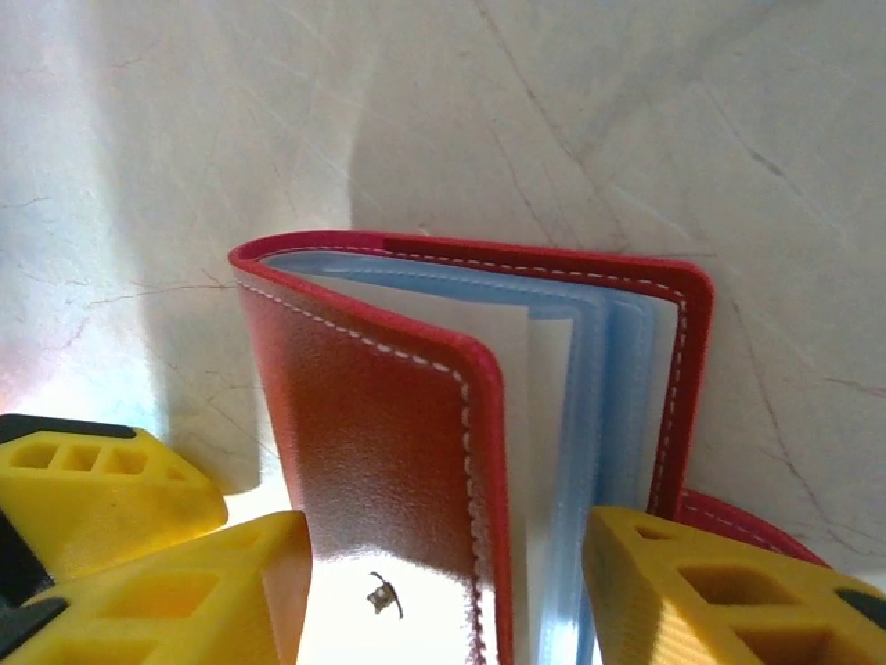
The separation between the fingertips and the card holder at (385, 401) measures 3.1 centimeters.
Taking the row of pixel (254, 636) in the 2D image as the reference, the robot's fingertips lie above it.
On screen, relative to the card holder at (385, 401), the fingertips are lower.
